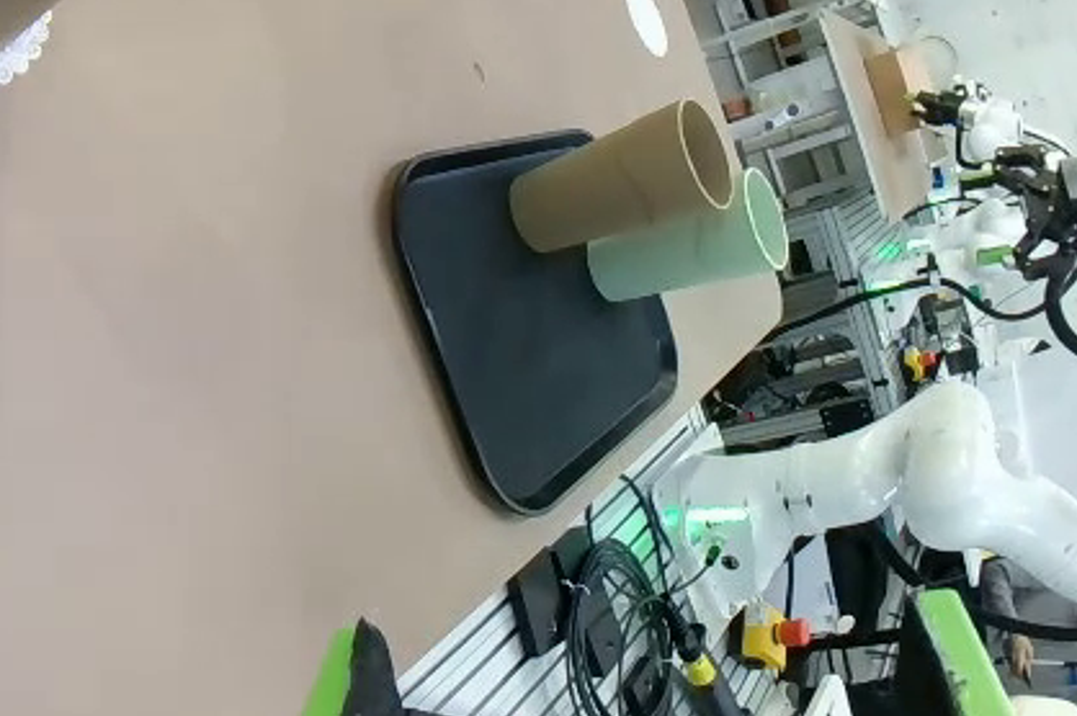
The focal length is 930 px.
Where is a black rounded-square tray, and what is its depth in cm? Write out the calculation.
Pixel: (552, 372)
Edges: (480, 147), (594, 461)
Apparent size = √((594 - 480)² + (461 - 147)²) = 334 px
Real size ≈ 26.2 cm
Depth = focal length · real size / apparent size = 930 · 26.2 / 334 = 73.0 cm
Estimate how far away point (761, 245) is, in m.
0.732
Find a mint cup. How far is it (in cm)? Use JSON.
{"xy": [730, 243], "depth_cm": 72.8}
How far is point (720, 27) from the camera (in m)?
4.194
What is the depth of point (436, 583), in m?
0.562
